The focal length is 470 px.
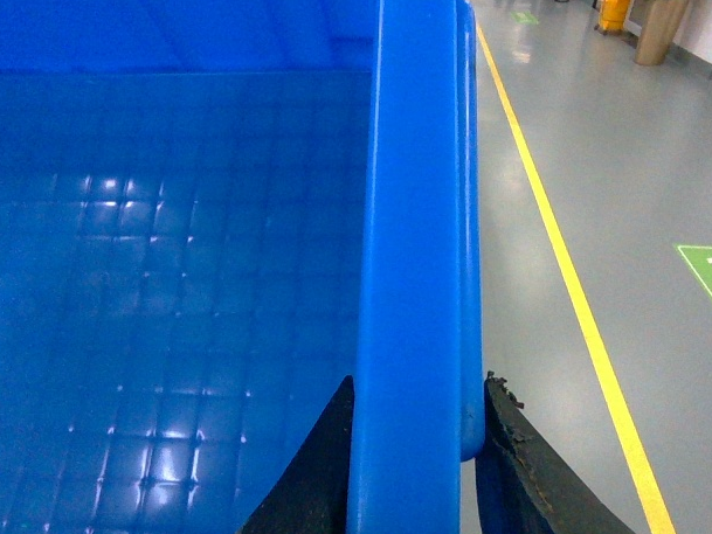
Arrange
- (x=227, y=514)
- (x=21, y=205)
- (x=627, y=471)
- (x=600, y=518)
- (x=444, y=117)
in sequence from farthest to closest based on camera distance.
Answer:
(x=627, y=471) > (x=21, y=205) > (x=227, y=514) > (x=444, y=117) > (x=600, y=518)

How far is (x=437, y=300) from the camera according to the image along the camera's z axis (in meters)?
0.073

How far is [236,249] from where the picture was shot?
0.246 meters

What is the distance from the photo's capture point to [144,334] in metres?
0.240

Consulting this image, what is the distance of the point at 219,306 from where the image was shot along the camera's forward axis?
0.238 meters

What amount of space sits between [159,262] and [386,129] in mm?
197

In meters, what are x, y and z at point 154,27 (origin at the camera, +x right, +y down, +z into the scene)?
(-0.104, -0.125, 0.249)

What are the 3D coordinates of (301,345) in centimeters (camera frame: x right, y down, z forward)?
(-2.7, 3.9, 23.3)

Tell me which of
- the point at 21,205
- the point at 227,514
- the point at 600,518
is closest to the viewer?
the point at 600,518

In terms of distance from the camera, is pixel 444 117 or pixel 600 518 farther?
pixel 444 117

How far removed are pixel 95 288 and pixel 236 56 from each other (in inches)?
5.82

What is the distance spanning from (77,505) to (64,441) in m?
0.031

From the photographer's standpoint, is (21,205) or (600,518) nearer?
(600,518)

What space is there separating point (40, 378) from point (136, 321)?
0.058m

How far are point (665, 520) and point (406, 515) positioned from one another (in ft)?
4.524

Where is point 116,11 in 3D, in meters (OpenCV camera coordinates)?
(-0.120, -0.128, 0.241)

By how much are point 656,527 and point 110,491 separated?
129.3cm

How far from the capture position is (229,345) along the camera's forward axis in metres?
0.231

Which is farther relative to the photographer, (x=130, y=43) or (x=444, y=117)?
(x=130, y=43)

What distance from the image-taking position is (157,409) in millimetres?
228

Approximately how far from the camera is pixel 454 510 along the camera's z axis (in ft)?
0.209

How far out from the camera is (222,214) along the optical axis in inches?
10.00

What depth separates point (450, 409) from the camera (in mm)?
69
